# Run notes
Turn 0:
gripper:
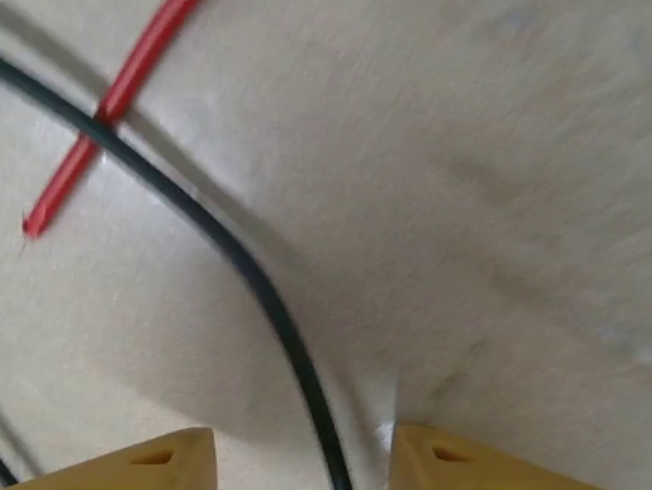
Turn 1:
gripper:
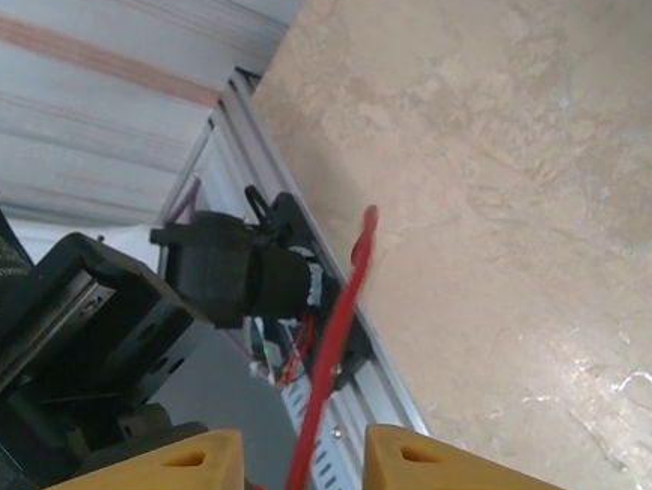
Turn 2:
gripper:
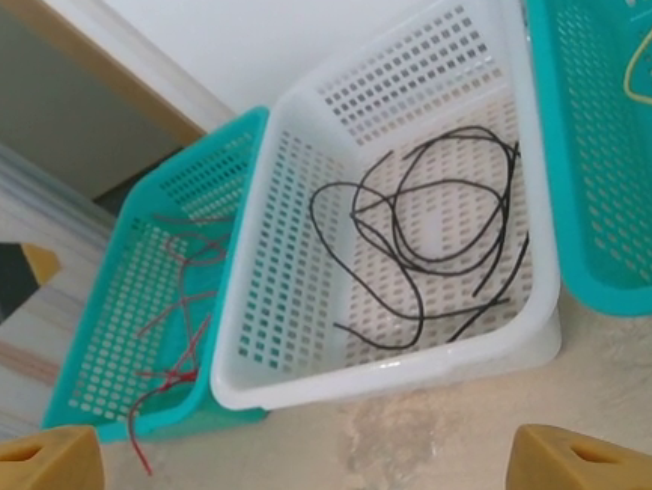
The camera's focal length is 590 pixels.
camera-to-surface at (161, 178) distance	0.750 meters
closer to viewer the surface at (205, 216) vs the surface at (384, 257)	the surface at (384, 257)
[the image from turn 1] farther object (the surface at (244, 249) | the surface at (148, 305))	the surface at (244, 249)
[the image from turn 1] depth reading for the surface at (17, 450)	0.117 meters
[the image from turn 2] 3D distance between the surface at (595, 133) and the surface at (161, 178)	0.533 meters
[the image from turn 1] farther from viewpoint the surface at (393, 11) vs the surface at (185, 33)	the surface at (185, 33)
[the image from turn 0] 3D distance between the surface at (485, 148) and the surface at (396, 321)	0.028 meters
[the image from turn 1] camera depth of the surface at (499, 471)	0.076 meters
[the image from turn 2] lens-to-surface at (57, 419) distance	0.597 meters
